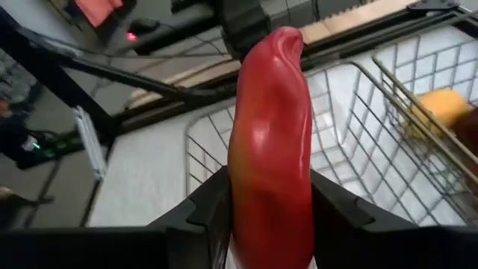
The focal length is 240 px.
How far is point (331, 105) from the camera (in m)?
0.355
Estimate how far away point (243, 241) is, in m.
0.087
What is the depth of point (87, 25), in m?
3.394
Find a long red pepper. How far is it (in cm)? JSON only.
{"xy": [270, 142], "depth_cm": 8.5}
